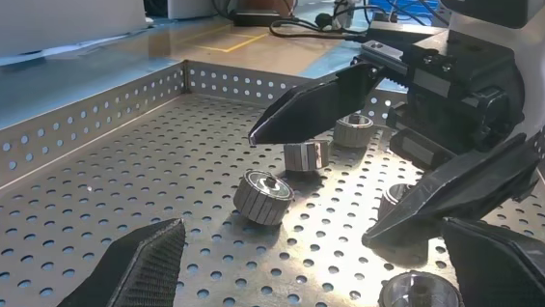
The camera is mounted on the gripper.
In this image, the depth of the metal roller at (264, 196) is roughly 24 centimeters.
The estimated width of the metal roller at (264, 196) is 3 centimeters.
